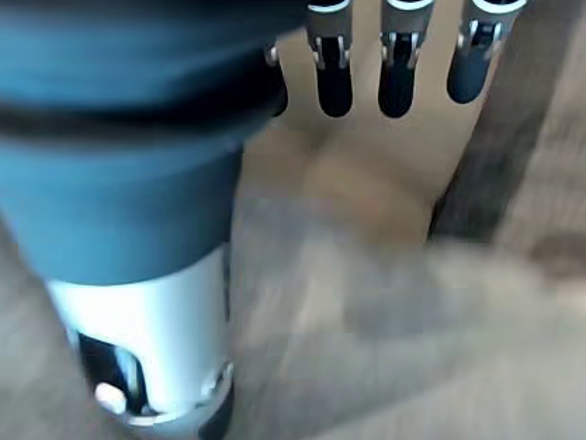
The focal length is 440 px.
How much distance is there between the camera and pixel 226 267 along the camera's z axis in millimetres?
78

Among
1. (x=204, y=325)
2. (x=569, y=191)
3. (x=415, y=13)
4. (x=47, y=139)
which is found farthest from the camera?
(x=569, y=191)

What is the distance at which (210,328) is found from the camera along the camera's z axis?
3.09 inches

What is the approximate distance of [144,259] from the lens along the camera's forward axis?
6.4 cm

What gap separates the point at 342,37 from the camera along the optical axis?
0.15 m

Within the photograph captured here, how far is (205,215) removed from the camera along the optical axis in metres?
0.06

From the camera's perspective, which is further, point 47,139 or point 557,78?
point 557,78

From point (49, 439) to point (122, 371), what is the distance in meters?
0.02

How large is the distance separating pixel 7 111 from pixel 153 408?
2.18 inches

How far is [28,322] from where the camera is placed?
8.7 centimetres

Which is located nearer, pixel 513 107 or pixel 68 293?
pixel 68 293

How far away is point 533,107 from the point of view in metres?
0.33

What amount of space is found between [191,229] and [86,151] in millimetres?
19

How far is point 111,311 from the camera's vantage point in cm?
6.9

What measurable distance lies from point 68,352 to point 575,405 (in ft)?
0.41

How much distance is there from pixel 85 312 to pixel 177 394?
0.02 metres

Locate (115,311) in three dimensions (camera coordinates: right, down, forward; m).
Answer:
(-0.027, 0.014, 0.069)

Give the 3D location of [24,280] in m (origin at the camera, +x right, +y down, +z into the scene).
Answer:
(-0.051, 0.011, 0.089)

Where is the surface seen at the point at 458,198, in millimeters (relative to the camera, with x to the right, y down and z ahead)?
(136, -17, 357)

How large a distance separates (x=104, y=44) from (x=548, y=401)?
129mm

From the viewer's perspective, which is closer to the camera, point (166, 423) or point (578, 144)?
point (166, 423)

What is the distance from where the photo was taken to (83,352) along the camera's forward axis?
7.6 cm

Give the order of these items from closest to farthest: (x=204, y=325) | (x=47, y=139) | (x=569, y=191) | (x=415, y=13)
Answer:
(x=47, y=139) < (x=204, y=325) < (x=415, y=13) < (x=569, y=191)
